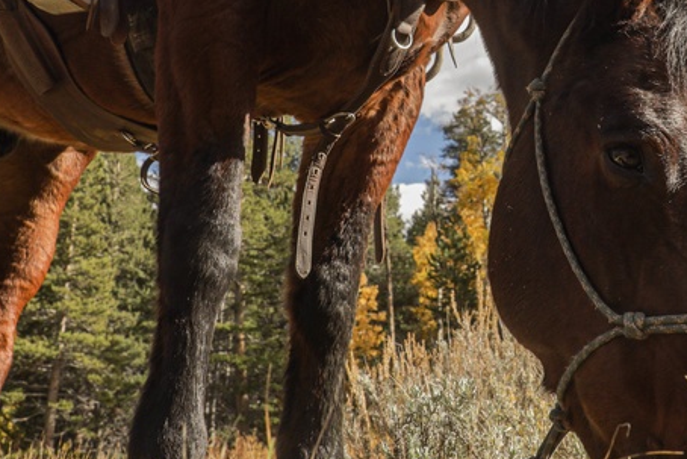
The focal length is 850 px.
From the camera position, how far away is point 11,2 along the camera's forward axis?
3012 millimetres

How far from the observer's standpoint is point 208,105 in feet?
7.53

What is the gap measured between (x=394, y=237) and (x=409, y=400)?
103 feet

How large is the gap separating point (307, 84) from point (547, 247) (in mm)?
979

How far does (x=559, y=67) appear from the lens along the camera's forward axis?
6.84 ft

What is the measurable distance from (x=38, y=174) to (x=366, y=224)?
88.1 inches

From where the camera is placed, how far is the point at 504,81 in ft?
7.72

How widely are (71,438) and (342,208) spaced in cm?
3304

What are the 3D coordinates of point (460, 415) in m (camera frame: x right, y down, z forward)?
(0.73, 1.14, 5.33)

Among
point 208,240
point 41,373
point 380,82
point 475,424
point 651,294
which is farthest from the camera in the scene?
point 41,373

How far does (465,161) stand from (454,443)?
15010mm

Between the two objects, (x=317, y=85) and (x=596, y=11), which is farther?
(x=317, y=85)

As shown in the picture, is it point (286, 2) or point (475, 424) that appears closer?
point (286, 2)

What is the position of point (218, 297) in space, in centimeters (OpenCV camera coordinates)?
(-30, 16, 221)

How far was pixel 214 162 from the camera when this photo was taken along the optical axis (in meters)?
2.25

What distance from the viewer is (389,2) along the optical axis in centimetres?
250

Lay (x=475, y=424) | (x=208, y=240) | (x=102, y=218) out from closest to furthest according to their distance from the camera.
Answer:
(x=208, y=240) < (x=475, y=424) < (x=102, y=218)

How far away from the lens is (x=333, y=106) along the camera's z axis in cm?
283

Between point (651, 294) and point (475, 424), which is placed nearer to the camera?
point (651, 294)

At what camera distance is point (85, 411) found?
3315 cm

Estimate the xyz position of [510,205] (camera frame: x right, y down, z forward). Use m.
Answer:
(0.45, -0.06, 2.23)

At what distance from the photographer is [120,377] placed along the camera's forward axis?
2948 cm

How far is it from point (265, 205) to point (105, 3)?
23.1 m
